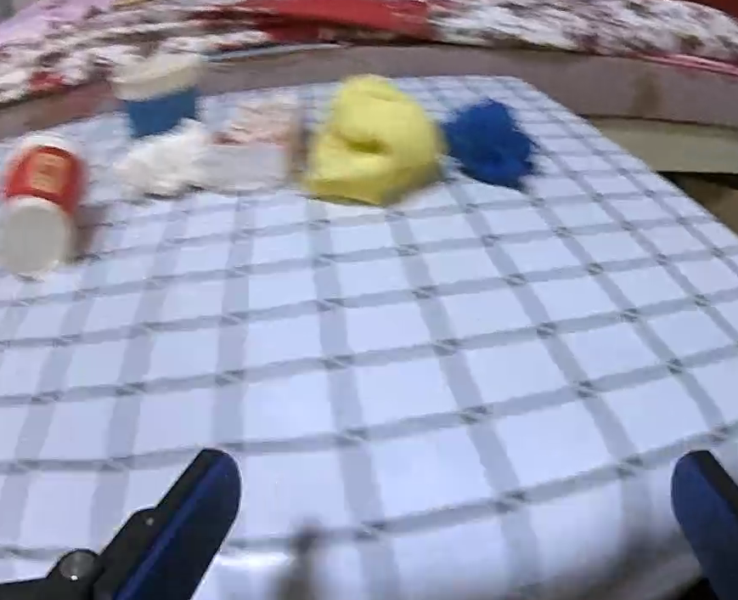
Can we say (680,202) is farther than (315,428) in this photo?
Yes

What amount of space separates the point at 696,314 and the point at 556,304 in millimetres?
74

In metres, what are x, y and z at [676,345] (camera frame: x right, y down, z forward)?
(0.137, 0.021, 0.203)

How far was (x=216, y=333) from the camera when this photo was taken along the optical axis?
22.9 centimetres

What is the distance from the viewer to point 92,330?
0.768 ft

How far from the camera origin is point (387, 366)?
208 mm

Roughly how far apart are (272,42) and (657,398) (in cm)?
59.2

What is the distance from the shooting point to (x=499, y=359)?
207 mm

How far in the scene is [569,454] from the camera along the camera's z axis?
166mm

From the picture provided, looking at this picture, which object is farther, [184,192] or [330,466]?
[184,192]

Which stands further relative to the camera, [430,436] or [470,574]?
[430,436]

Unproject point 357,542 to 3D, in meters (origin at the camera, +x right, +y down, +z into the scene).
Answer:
(-0.005, 0.075, 0.149)

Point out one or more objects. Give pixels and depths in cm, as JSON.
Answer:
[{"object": "checkered table", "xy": [380, 335], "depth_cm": 22.2}]

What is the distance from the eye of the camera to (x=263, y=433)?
0.602ft

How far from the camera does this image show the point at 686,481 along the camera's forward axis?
9.4cm

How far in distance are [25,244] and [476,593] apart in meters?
0.293

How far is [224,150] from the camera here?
324 mm

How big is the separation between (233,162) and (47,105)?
0.438 m
